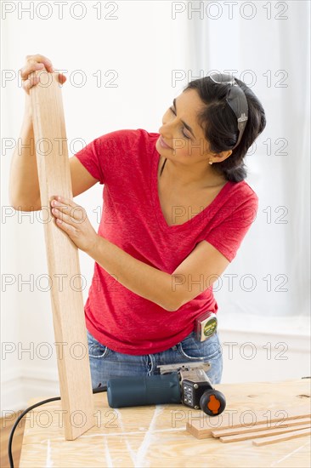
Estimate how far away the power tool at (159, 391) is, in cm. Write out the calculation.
Opposite edges: (107, 385), (224, 395)
True size across the view ≈ 27.2 cm
Apparent size = sqrt((224 - 107)^2 + (395 - 385)^2) = 117 px
Focal length ≈ 600 px
Distance = focal length * true size / apparent size = 600 * 27.2 / 117 = 139.5 cm
